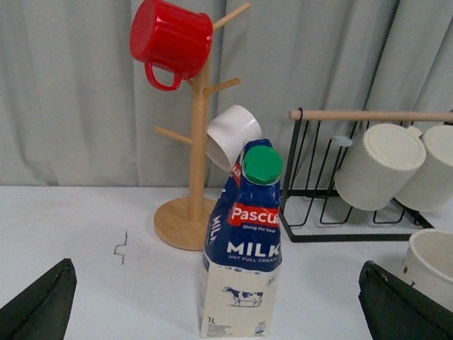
Query: How far forward, along the gripper's axis, is the cup at (171, 38) from the tips of the jaws?
Result: About 31.2 cm.
Query: How far do the fingertips need to slide left or right to match up with the cup at (171, 38)?
Result: Left: 1.7 cm.
Query: Should the gripper go up or down in the onboard camera view so it's aimed squarely at the cup at (171, 38)?
Result: Up.
